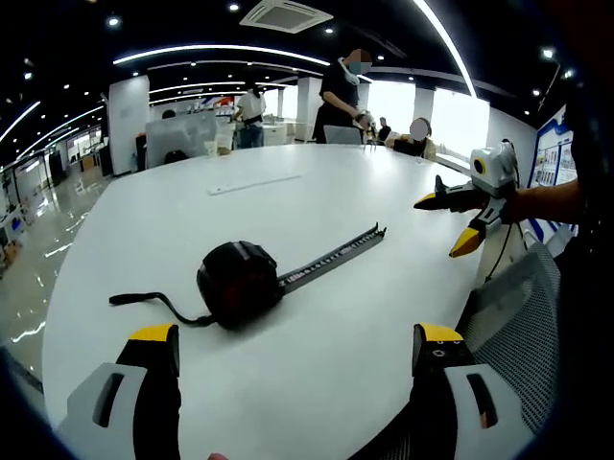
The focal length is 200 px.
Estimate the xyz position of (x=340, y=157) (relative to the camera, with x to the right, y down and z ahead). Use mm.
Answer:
(194, -400, 1004)

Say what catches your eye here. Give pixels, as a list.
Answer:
- mesh chair [518,317]

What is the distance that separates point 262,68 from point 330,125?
4783 millimetres

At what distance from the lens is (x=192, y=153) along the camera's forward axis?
941 millimetres

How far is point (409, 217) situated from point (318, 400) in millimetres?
465

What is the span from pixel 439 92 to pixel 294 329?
6175 millimetres

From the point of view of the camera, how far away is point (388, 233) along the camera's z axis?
395 mm

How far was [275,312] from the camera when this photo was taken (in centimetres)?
22.6

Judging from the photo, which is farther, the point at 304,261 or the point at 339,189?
the point at 339,189

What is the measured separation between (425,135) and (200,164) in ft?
6.269

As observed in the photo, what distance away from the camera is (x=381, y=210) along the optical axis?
0.487 metres

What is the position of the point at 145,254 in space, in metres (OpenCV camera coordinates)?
(-0.284, 0.038, 0.282)

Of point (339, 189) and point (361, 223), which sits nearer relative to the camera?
point (361, 223)

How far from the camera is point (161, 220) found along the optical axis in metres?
0.378

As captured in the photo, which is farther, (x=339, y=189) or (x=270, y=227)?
(x=339, y=189)

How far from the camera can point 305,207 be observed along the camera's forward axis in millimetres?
466

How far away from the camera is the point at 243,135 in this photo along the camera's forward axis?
2582 mm

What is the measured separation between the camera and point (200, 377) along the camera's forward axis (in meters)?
0.146
